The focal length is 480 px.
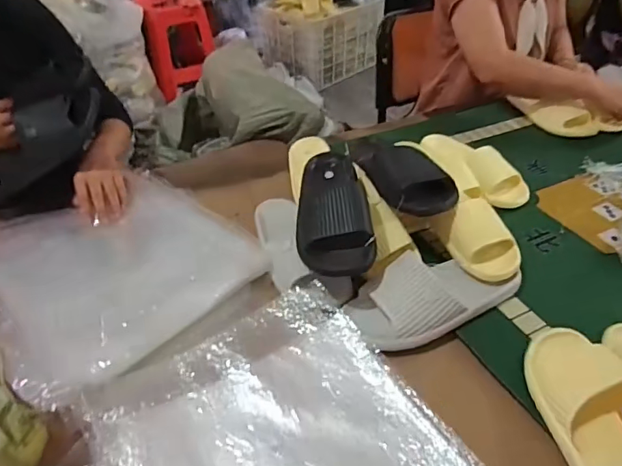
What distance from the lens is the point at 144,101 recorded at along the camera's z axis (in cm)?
238.5

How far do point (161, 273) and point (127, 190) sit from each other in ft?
0.828

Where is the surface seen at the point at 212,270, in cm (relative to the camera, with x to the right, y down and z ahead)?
(-14.0, 5.4, 69.8)

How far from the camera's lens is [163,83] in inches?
100.90

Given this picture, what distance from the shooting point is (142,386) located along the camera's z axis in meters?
0.575

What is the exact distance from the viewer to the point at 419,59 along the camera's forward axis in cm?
147.7

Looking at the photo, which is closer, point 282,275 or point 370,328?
point 370,328

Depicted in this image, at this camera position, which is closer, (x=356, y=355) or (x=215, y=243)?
(x=356, y=355)

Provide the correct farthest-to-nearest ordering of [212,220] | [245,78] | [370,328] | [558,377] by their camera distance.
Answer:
[245,78], [212,220], [370,328], [558,377]

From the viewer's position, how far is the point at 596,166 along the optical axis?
95.9 centimetres

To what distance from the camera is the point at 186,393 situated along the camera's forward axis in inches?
22.70

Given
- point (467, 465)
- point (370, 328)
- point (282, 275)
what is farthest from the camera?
point (282, 275)

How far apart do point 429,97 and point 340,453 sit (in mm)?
1055

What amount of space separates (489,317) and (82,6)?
2.177 meters

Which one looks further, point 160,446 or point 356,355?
point 356,355

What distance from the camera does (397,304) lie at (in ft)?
2.092

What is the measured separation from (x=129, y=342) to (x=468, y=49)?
100.4 centimetres

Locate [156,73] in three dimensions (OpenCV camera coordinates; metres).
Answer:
(-0.787, -0.819, 2.530)

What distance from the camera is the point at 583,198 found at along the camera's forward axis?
2.948 feet

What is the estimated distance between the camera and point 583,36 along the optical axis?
6.526 feet

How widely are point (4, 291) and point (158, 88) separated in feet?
6.773

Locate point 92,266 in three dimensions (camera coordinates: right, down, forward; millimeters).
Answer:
(-314, 49, 715)

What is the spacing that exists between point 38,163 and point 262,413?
57.6 cm
